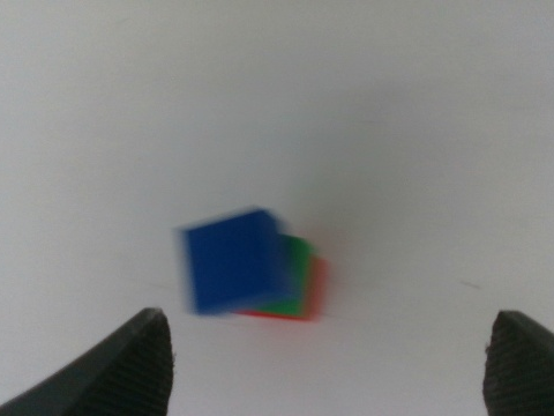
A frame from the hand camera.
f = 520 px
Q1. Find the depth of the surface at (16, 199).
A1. 19.0 inches

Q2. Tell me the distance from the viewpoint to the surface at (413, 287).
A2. 15.8 inches

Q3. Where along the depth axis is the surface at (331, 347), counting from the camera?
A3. 15.9 inches

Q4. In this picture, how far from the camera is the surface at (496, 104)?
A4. 16.7 inches

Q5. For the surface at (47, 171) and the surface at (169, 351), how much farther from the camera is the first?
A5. 13.8 inches

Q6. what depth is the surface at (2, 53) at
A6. 20.4 inches

